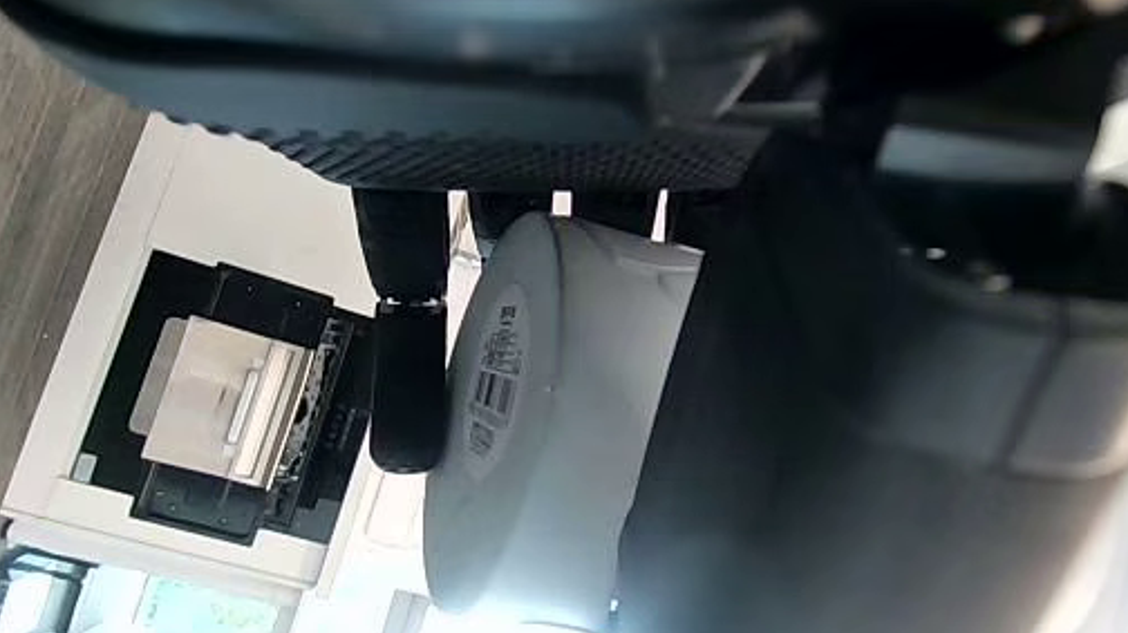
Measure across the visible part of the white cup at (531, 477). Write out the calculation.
Real size ≈ 6.4 cm
Edges: (495, 618), (598, 225)
Size in the image = √((598 − 495)² + (618 − 225)²) = 406 px
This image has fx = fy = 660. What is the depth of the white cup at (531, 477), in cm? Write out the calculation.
Depth = focal length × real size / size in the image = 660 × 6.4 / 406 = 10.4 cm
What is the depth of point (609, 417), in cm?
9.8
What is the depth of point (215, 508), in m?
1.267
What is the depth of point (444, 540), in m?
0.125
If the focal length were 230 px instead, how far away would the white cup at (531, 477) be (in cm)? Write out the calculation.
Depth = focal length × real size / size in the image = 230 × 6.4 / 406 = 3.6 cm
